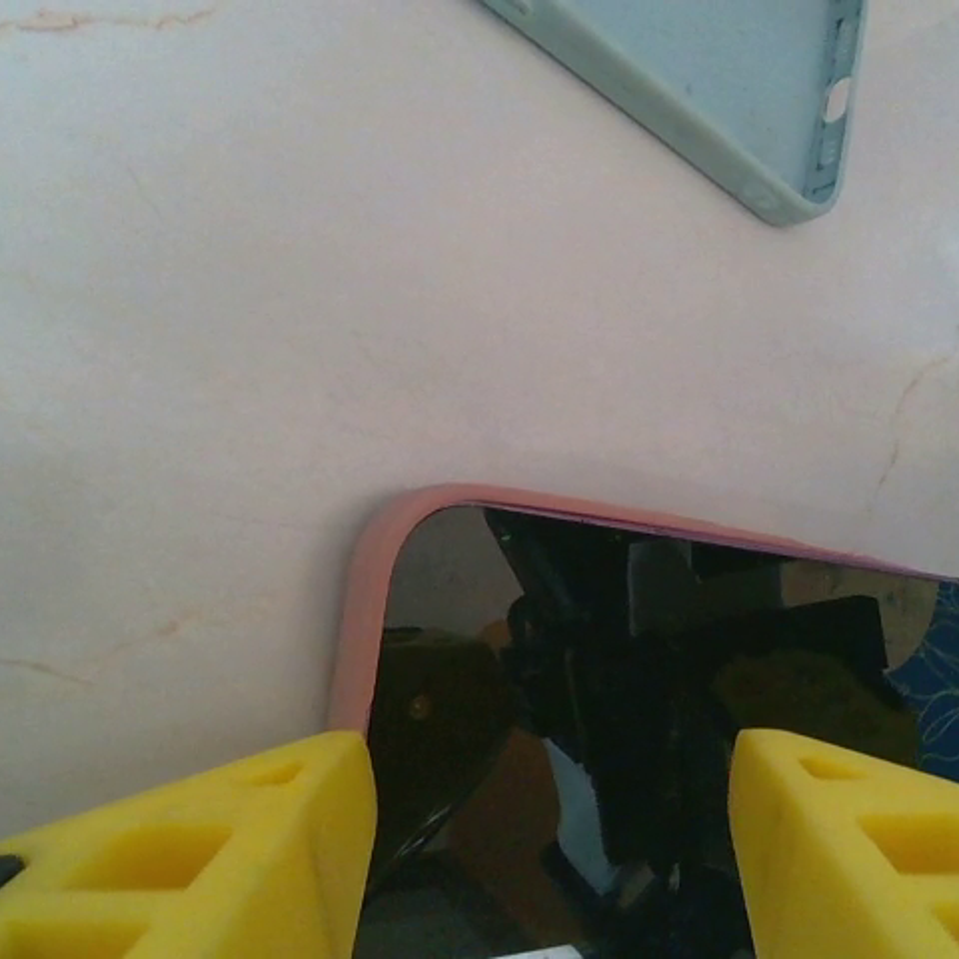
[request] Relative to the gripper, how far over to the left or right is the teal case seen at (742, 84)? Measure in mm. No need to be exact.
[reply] right by 40 mm
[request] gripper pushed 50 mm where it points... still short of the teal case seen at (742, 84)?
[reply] yes
